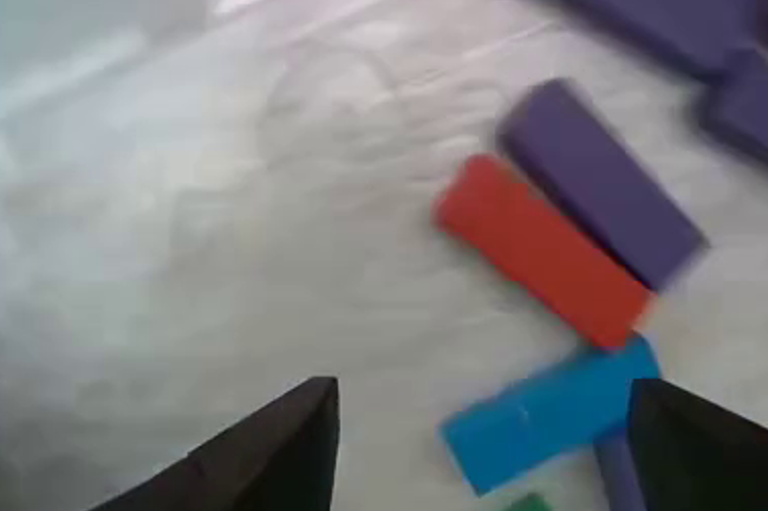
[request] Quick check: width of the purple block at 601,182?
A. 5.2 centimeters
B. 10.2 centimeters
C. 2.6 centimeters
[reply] C
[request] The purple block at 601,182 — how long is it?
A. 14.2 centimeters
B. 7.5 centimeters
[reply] B
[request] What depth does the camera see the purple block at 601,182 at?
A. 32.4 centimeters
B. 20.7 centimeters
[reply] B
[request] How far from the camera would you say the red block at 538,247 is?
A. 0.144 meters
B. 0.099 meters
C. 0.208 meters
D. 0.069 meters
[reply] C
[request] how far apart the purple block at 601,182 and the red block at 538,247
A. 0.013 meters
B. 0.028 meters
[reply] B
